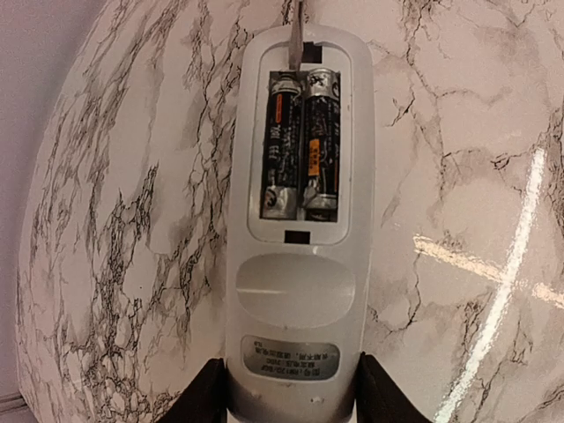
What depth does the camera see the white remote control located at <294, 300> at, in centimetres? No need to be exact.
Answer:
Approx. 8cm.
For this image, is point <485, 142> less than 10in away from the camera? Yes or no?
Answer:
Yes.
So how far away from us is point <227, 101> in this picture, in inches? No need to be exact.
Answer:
Approx. 9in.
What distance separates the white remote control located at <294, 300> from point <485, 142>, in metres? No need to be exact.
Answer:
Approx. 0.16m.
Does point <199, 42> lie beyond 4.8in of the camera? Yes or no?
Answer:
Yes.
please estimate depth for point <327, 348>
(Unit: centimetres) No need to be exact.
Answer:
Approx. 8cm.
